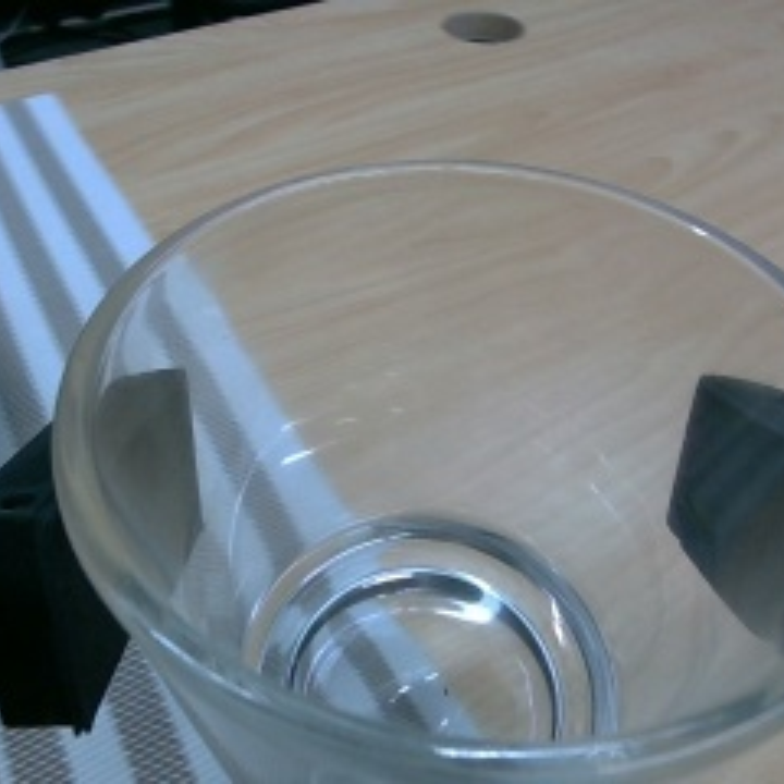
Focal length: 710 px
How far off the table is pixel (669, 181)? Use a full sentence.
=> Relative to the table, the height of pixel (669, 181) is 0 mm.
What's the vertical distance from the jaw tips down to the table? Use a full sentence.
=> The tool tip's height over the table is 81 mm.
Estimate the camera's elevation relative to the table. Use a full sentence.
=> The camera is 171 mm above the table.
